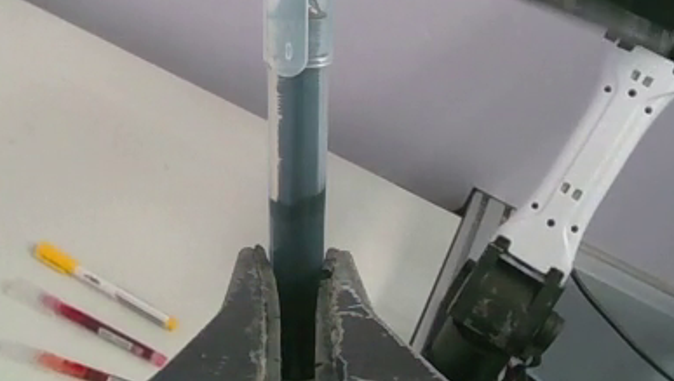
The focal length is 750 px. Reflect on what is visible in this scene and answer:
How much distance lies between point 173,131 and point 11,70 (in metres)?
0.20

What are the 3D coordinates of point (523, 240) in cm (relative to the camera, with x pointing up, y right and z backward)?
(-3.9, 14.3, -58.4)

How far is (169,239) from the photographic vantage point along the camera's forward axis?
70.9cm

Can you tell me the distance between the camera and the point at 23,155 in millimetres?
734

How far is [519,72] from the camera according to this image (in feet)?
2.79

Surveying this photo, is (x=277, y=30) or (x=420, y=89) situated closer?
(x=277, y=30)

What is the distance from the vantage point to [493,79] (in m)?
0.86

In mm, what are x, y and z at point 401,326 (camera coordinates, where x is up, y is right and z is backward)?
(-129, 60, -719)

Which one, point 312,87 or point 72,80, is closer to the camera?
point 312,87

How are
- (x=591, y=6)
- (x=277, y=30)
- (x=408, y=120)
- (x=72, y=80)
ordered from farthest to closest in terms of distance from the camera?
(x=408, y=120) > (x=72, y=80) > (x=591, y=6) > (x=277, y=30)

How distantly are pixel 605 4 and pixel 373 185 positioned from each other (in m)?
0.69

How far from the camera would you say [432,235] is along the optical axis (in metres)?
0.85

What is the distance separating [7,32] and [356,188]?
0.47m

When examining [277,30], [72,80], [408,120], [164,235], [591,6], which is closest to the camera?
[277,30]

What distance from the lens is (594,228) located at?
35.86 inches

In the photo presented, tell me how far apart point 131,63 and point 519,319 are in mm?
596

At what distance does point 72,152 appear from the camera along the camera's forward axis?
0.76m

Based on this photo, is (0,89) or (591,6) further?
(0,89)

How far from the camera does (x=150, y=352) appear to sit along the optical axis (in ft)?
1.95

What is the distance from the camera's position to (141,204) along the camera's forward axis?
0.73 meters

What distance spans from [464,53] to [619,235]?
0.29 meters

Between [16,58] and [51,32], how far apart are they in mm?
85

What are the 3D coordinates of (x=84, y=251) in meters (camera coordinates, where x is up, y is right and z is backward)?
(-0.054, -0.226, -0.661)
